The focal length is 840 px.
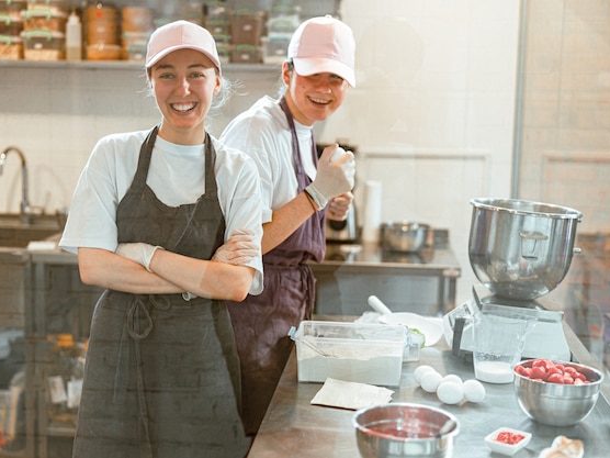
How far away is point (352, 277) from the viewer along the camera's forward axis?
7.96ft

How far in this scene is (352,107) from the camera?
228 centimetres

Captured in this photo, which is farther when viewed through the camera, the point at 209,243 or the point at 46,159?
the point at 46,159

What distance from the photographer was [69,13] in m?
2.03

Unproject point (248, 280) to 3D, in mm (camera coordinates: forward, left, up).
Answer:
(1861, 126, -115)

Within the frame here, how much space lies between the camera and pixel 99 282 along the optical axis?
184 cm

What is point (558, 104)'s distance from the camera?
232 centimetres

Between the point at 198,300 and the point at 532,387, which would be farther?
the point at 198,300

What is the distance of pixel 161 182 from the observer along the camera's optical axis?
1.78 m

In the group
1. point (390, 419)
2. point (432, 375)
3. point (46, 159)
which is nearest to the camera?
point (390, 419)

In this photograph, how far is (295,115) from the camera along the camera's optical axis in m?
1.90

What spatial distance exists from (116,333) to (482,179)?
1181 mm

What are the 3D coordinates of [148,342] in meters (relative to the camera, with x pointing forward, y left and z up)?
(1.84, 0.34, -0.25)

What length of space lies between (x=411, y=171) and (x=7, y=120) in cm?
116

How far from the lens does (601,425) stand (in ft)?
5.16

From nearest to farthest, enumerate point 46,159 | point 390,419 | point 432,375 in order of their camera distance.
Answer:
point 390,419, point 432,375, point 46,159

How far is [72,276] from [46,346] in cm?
24

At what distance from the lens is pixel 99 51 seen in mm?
1993

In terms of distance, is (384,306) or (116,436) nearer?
(116,436)

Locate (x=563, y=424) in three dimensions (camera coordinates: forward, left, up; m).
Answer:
(1.53, -0.47, -0.36)

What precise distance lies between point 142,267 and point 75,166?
1.43 ft

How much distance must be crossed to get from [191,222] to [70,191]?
0.46 metres

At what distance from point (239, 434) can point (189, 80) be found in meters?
0.82
